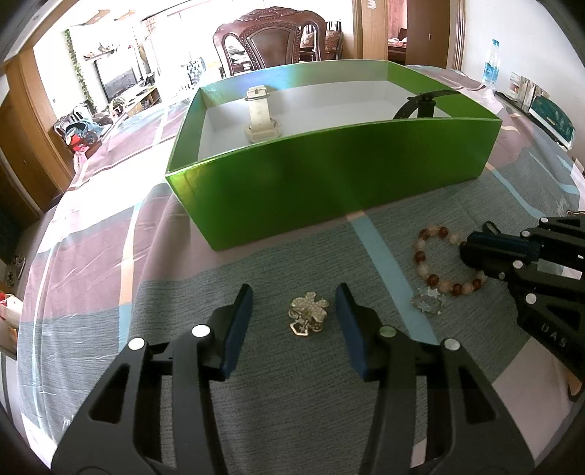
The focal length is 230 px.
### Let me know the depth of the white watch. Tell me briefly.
The camera is 19.9 cm from the white watch.

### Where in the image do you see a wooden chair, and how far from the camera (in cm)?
(271, 44), 65.3 cm

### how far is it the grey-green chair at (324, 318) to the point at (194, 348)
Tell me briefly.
This photo doesn't show any grey-green chair.

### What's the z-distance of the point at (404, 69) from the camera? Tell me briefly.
Maybe 22.1 cm.

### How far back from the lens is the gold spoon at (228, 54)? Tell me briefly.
I can't spot any gold spoon.

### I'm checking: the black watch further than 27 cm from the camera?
No.

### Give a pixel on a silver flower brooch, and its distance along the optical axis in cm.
(309, 316), 11.6 cm

